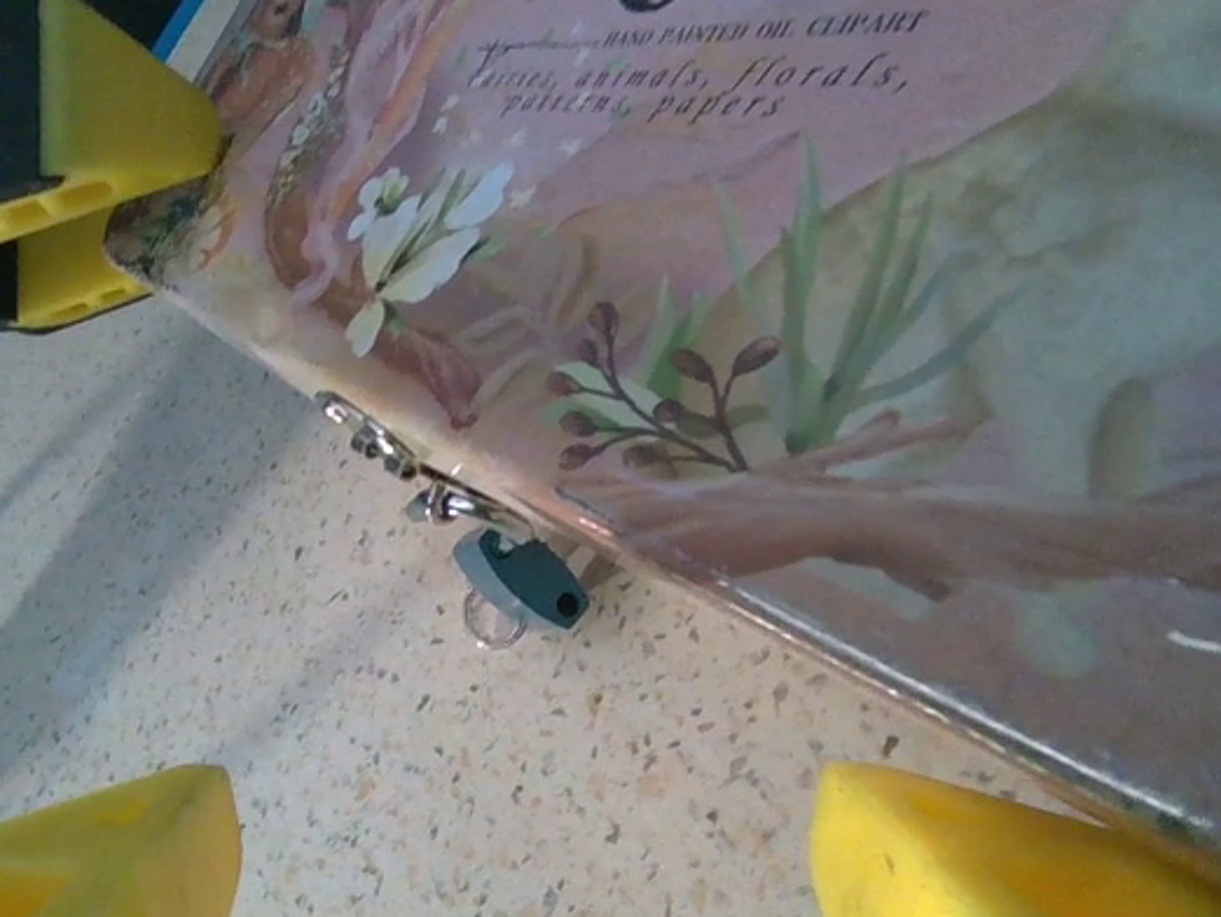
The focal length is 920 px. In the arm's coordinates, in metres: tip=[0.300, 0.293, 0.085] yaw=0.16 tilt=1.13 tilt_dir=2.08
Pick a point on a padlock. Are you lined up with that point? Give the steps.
Padlock: at (522, 578)
Spot straight below the gripper: (806, 888)
Offset right in the picture ≈ -0.040 m
Offset up in the picture ≈ 0.058 m
Picture right, in the arm's axes = (cos(yaw), sin(yaw)) = (cos(0.16), sin(0.16)) = (0.987, 0.159)
Picture up, in the arm's axes = (-sin(yaw), cos(yaw)) = (-0.159, 0.987)
Move = offset right × picture right + offset up × picture up = -0.040 × (0.987, 0.159) + 0.058 × (-0.159, 0.987) = (-0.049, 0.051) m
Target = tip + move = (0.300, 0.293) + (-0.049, 0.051) = (0.251, 0.344) m
Distance to move = √((-0.049)² + 0.051²) = 0.071 m
Lined up (within 0.02 m)? 0.071 ≥ 0.02, so no
